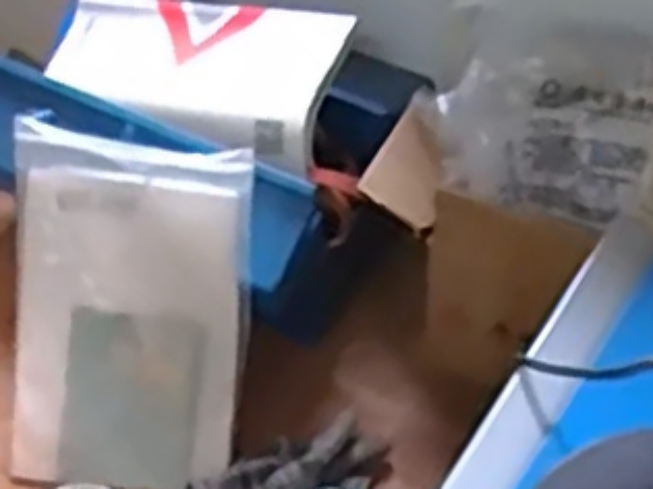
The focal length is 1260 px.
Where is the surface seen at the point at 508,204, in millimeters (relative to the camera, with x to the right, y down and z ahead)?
(135, -30, 941)

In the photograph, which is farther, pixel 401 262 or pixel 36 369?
pixel 401 262

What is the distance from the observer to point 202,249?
0.948 meters

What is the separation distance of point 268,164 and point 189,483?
0.256m

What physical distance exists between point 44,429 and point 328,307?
271mm

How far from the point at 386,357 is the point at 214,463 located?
0.192m

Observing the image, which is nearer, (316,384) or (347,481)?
(347,481)

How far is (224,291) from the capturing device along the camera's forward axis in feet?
3.123

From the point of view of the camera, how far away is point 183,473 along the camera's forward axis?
983 mm

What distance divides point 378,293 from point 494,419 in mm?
354

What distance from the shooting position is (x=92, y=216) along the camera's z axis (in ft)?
3.219

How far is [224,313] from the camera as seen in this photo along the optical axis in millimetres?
953

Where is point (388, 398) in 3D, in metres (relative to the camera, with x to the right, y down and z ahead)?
(0.052, 0.130, 1.063)

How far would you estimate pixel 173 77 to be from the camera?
1.058m

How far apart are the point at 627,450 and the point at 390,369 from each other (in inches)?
23.54

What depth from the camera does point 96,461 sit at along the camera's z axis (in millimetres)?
988

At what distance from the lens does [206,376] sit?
38.02 inches

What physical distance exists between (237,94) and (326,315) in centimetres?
22.0

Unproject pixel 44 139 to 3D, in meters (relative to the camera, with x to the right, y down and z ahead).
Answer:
(-0.218, -0.081, 0.971)

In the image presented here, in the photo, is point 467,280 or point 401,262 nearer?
point 467,280

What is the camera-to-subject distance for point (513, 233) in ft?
3.126
